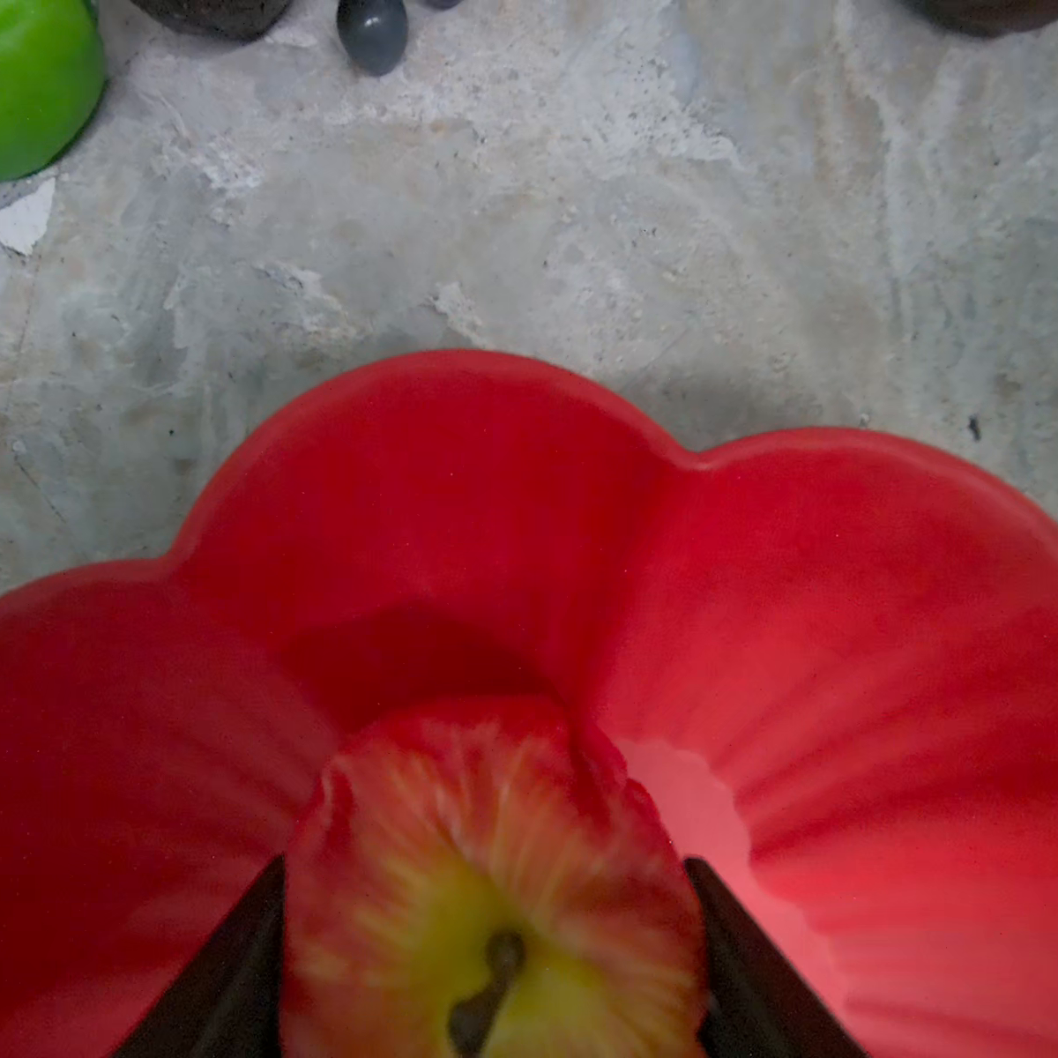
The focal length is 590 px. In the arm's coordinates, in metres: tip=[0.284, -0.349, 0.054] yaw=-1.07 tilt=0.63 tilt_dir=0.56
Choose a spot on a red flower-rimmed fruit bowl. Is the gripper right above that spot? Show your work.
Red flower-rimmed fruit bowl: pixel (854, 659)
Where the gripper would land: (475, 887)
Offset right in the image ≈ 0.071 m
Offset up in the image ≈ 0.033 m
Image right, in the arm's axes = (cos(yaw), sin(yaw)) = (cos(-1.07), sin(-1.07)) = (0.480, -0.877)
Image up, in the arm's axes = (-sin(yaw), cos(yaw)) = (0.877, 0.480)
Move = offset right · image right + offset up · image up = 0.071 · (0.480, -0.877) + 0.033 · (0.877, 0.480) = (0.063, -0.046) m
Target = tip + move = (0.284, -0.349) + (0.063, -0.046) = (0.347, -0.395) m
Distance to move = √(0.063² + (-0.046)²) = 0.078 m
Lined up (within 0.02 m)? 0.078 ≥ 0.02, so no
